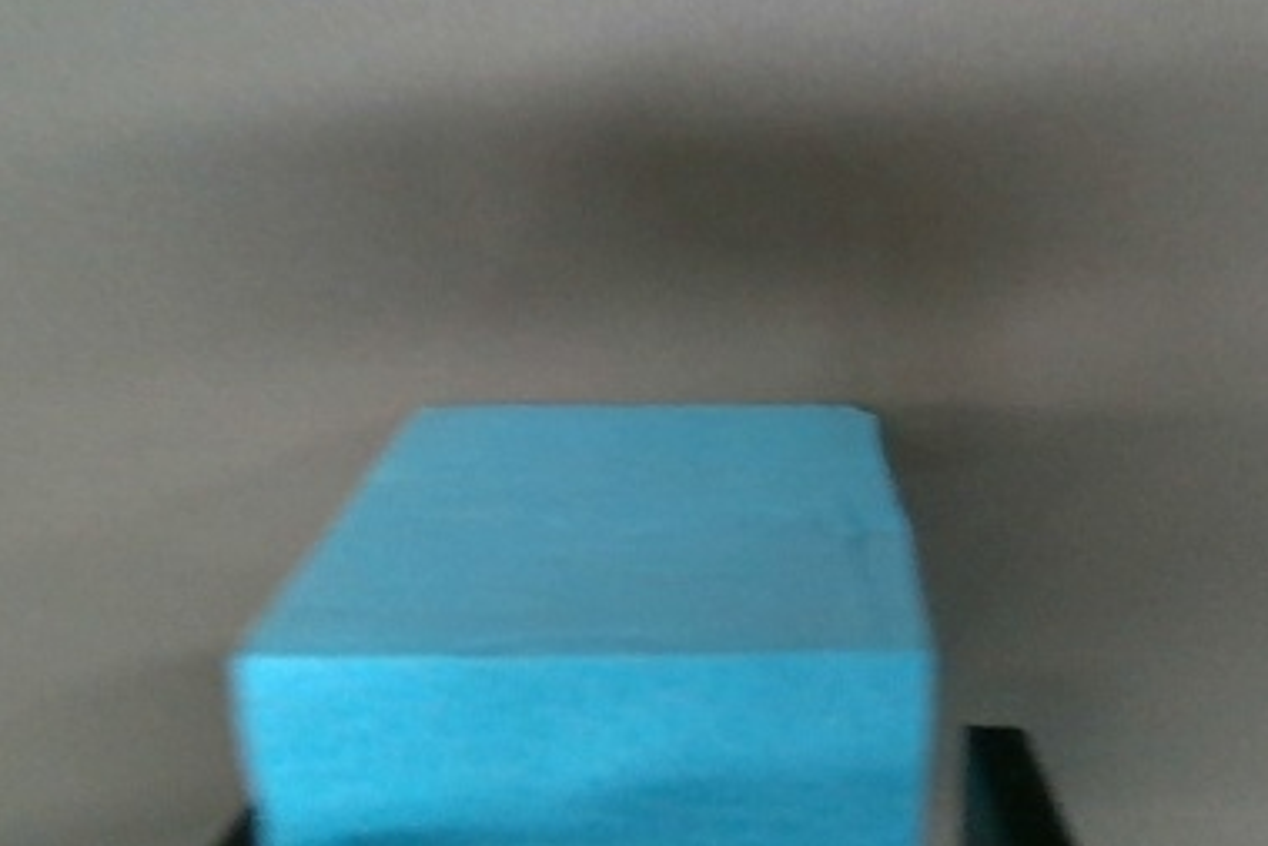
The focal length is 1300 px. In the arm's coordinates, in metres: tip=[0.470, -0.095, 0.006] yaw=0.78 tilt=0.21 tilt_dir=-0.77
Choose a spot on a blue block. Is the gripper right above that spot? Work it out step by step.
Blue block: pixel (593, 760)
Going straight down, the gripper lands at: (672, 778)
Offset right in the image ≈ -0.004 m
Offset up in the image ≈ 0.034 m
Image right, in the arm's axes = (cos(yaw), sin(yaw)) = (cos(0.78), sin(0.78)) = (0.711, 0.703)
Image up, in the arm's axes = (-sin(yaw), cos(yaw)) = (-0.703, 0.711)
Move = offset right × image right + offset up × image up = -0.004 × (0.711, 0.703) + 0.034 × (-0.703, 0.711) = (-0.027, 0.021) m
Goal = tip + move = (0.470, -0.095) + (-0.027, 0.021) = (0.443, -0.074) m
Distance to move = √((-0.027)² + 0.021²) = 0.034 m
Lined up (within 0.02 m)? 0.034 ≥ 0.02, so no
